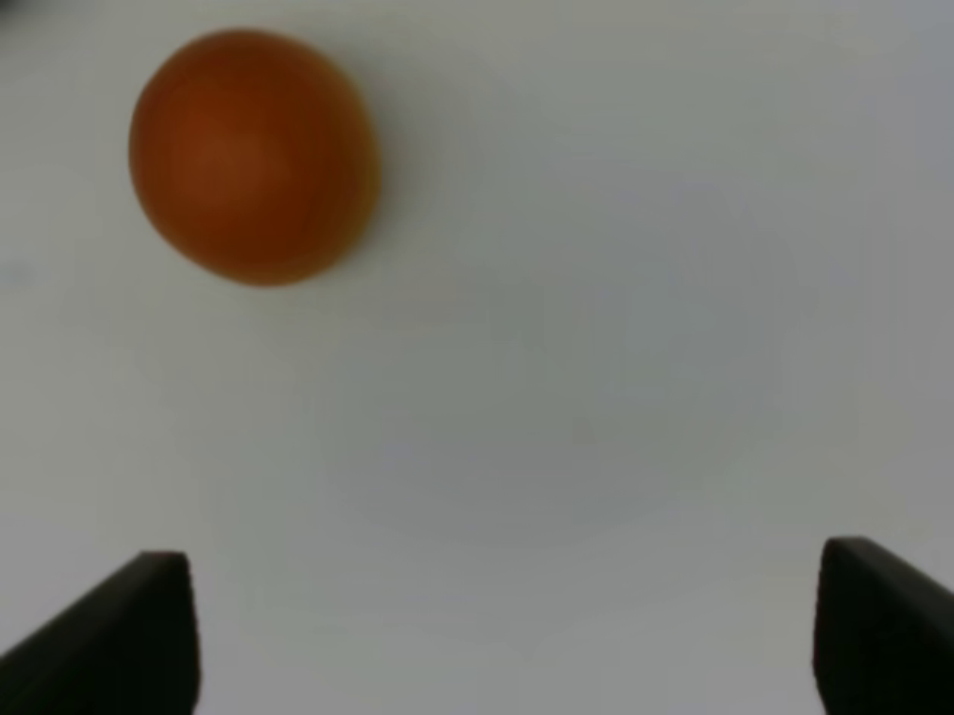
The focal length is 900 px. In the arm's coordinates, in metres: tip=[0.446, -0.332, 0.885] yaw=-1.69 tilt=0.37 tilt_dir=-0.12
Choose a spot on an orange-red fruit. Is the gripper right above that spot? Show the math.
Orange-red fruit: pixel (254, 149)
Spot straight below the gripper: (490, 448)
Gap right in the picture ~ -0.060 m
Gap up in the picture ~ 0.081 m
Picture right, in the arm's axes = (cos(yaw), sin(yaw)) = (cos(-1.69), sin(-1.69)) = (-0.119, -0.993)
Picture up, in the arm's axes = (-sin(yaw), cos(yaw)) = (0.993, -0.119)
Move = gap right * picture right + gap up * picture up = -0.060 * (-0.119, -0.993) + 0.081 * (0.993, -0.119) = (0.088, 0.050) m
New position = tip + move = (0.446, -0.332) + (0.088, 0.050) = (0.534, -0.282) m
Length of the move = sqrt(0.088**2 + 0.050**2) = 0.101 m
Lined up (within 0.02 m)? 0.101 >= 0.02, so no
